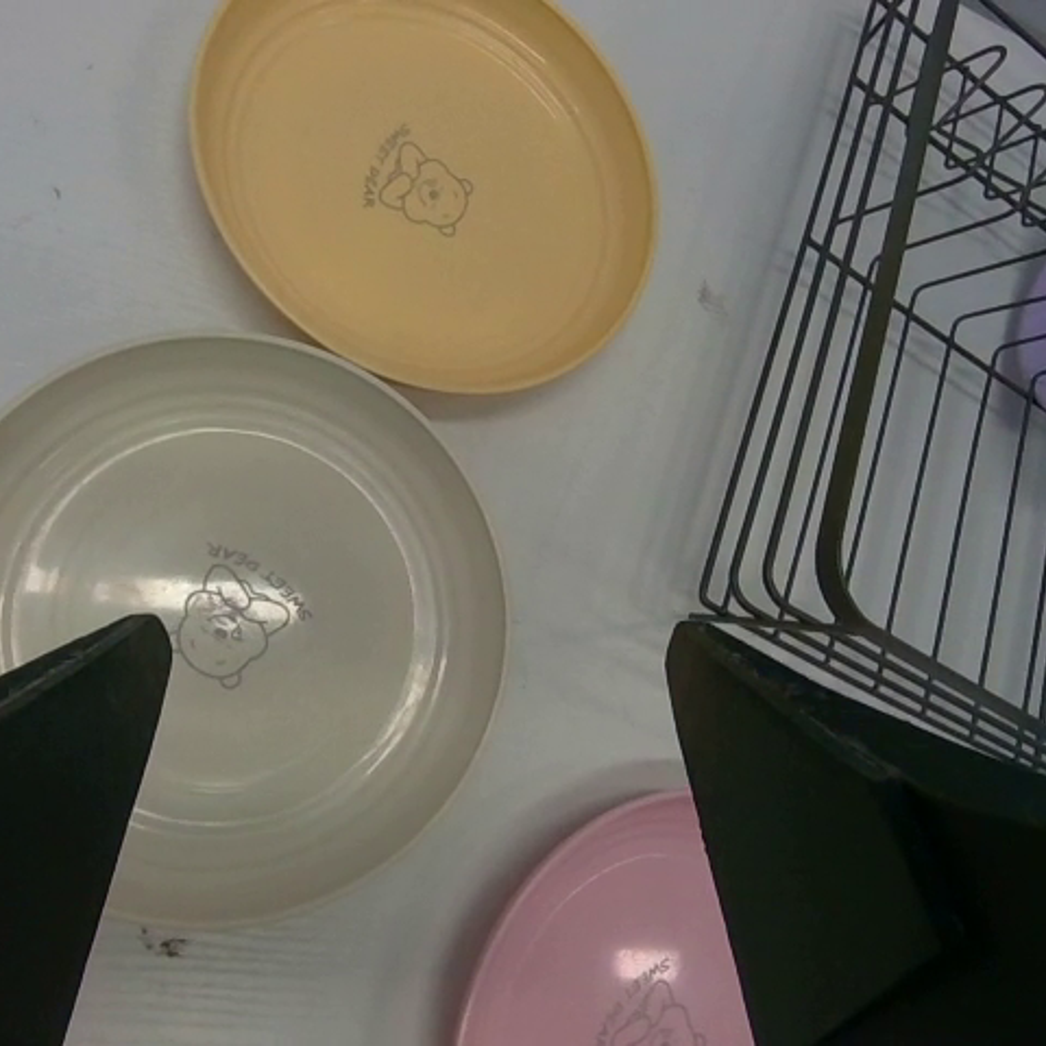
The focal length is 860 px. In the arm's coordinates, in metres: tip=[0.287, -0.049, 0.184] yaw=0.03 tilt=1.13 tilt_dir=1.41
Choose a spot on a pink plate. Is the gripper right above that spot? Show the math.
Pink plate: pixel (611, 953)
Where the gripper would land: (257, 676)
Error right in the picture ≈ 0.143 m
Error up in the picture ≈ -0.105 m
Picture right, in the arm's axes = (cos(yaw), sin(yaw)) = (cos(0.03), sin(0.03)) = (1.000, 0.030)
Picture up, in the arm's axes = (-sin(yaw), cos(yaw)) = (-0.030, 1.000)
Move = error right × picture right + error up × picture up = 0.143 × (1.000, 0.030) + (-0.105) × (-0.030, 1.000) = (0.146, -0.101) m
New position = tip + move = (0.287, -0.049) + (0.146, -0.101) = (0.433, -0.150) m
Length of the move = √(0.146² + (-0.101)²) = 0.178 m
Lined up (within 0.02 m)? 0.178 ≥ 0.02, so no
